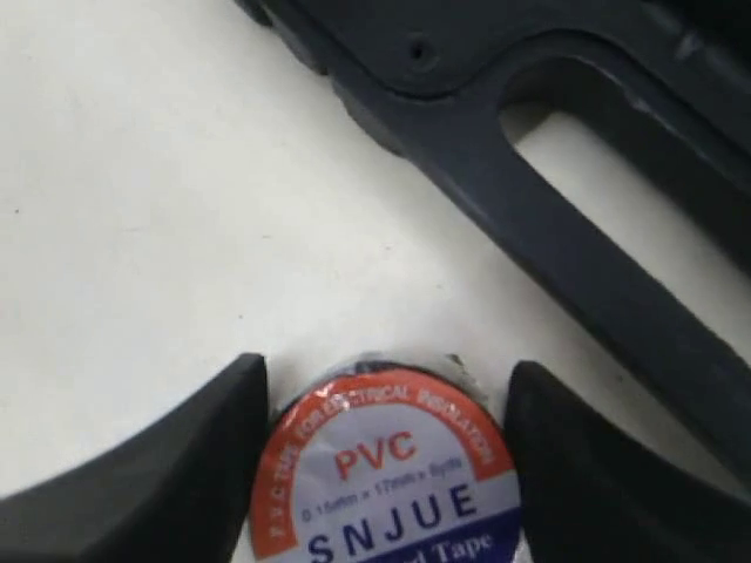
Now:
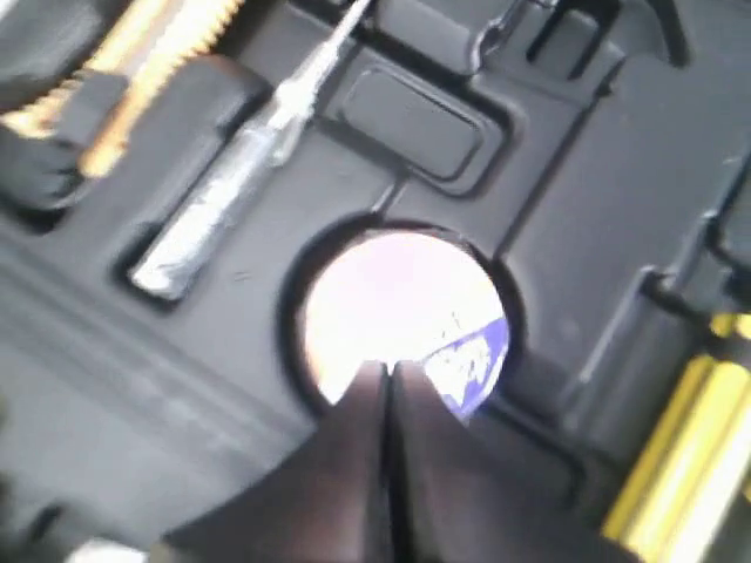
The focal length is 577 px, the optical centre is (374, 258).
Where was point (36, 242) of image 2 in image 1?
out of view
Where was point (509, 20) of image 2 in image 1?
out of view
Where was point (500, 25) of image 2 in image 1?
out of view
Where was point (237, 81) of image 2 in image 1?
out of view
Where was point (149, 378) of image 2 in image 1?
out of view
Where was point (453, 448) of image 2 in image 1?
on the gripper
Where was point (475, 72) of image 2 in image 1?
out of view
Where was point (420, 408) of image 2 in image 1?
on the gripper
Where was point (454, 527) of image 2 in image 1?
on the gripper
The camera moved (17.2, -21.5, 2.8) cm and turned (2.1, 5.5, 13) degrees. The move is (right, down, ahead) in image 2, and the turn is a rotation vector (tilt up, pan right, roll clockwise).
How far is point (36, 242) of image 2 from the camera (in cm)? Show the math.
Same point in image 1: out of view, so can't triangulate
Depth ≈ 14.5 cm
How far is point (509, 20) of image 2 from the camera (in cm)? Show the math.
Same point in image 1: out of view, so can't triangulate
Depth ≈ 15.0 cm
